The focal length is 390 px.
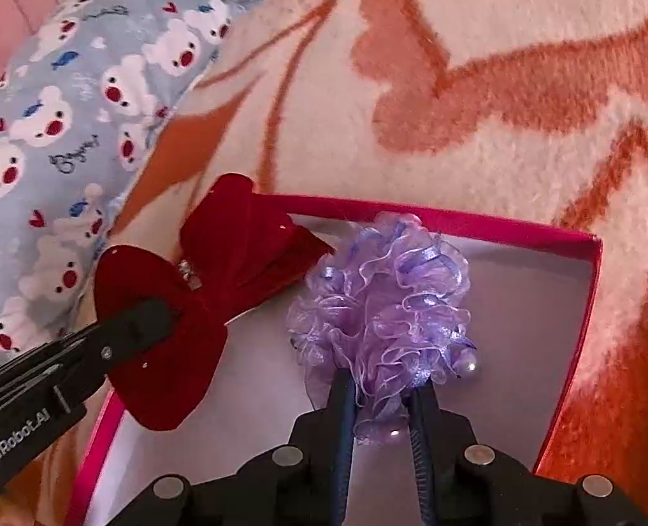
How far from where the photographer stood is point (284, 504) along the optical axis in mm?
65

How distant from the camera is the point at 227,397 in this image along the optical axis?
18.5 centimetres

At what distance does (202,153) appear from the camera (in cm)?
34.1

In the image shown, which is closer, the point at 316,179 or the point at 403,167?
the point at 403,167

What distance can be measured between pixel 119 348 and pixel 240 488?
10.4 centimetres

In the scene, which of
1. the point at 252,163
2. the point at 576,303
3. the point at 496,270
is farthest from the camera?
the point at 252,163

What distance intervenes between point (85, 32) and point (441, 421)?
1.632 feet

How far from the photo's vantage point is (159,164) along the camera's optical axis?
1.295ft

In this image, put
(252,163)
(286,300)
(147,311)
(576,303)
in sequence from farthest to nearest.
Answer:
(252,163) → (286,300) → (147,311) → (576,303)

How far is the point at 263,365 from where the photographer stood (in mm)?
182

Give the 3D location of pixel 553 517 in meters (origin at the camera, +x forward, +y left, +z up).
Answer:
(0.053, -0.042, -0.049)

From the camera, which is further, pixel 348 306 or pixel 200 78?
pixel 200 78

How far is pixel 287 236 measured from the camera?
0.191 metres

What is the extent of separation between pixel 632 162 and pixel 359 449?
0.554ft

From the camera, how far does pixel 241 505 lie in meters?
0.060

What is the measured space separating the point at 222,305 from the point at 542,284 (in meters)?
0.144

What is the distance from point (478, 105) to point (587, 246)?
113mm

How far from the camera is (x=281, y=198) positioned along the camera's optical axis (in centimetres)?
20.0

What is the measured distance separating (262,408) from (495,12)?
273 mm

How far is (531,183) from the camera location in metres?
0.155

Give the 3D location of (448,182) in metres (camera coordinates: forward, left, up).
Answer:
(0.179, -0.059, 0.039)

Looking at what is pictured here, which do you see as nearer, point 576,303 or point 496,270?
point 576,303

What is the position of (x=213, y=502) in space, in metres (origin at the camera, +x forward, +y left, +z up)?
(0.065, 0.023, -0.046)
